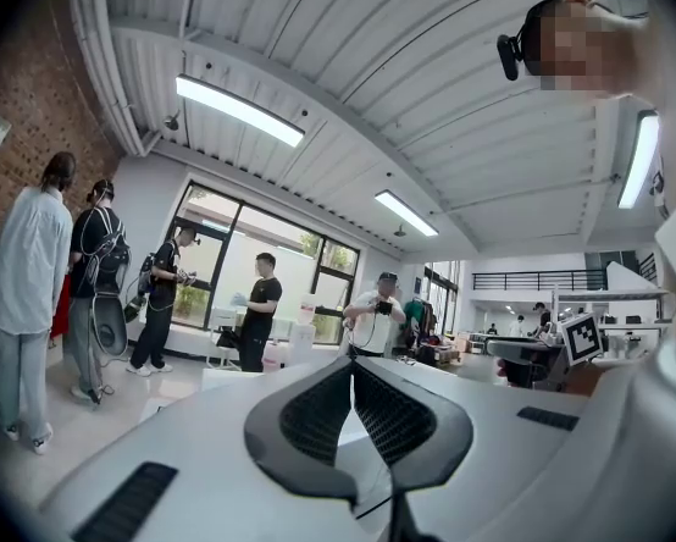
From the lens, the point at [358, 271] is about 413 cm away.
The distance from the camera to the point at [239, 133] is 179 cm.
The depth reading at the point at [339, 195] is 280 cm.
